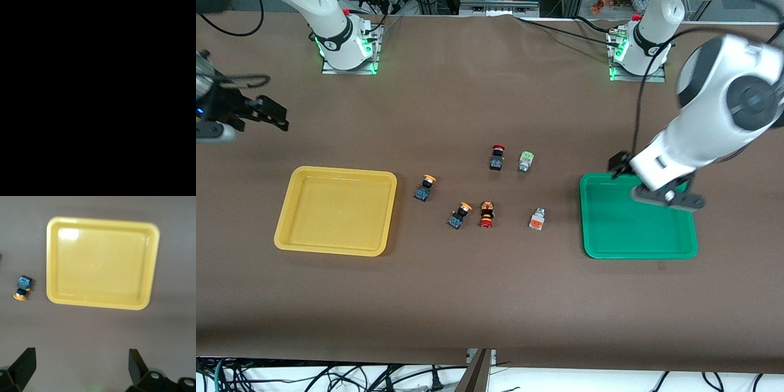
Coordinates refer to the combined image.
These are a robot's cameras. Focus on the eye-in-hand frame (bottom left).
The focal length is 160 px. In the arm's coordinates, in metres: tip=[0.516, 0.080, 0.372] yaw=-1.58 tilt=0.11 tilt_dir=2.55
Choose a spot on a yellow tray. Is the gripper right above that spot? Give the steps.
Yellow tray: pixel (101, 303)
Spot straight below the gripper: (97, 289)
Error right in the image: about 0.016 m
Error up in the image: about -0.042 m
Image right, in the arm's axes = (cos(yaw), sin(yaw)) = (cos(-1.58), sin(-1.58)) = (-0.009, -1.000)
Image up, in the arm's axes = (-sin(yaw), cos(yaw)) = (1.000, -0.009)
Move = error right * image right + error up * image up = 0.016 * (-0.009, -1.000) + (-0.042) * (1.000, -0.009) = (-0.042, -0.016) m
Target = tip + move = (0.516, 0.080) + (-0.042, -0.016) = (0.474, 0.064) m
Distance to move = sqrt((-0.042)^2 + (-0.016)^2) = 0.045 m
Lined up (within 0.02 m)? 0.045 >= 0.02, so no
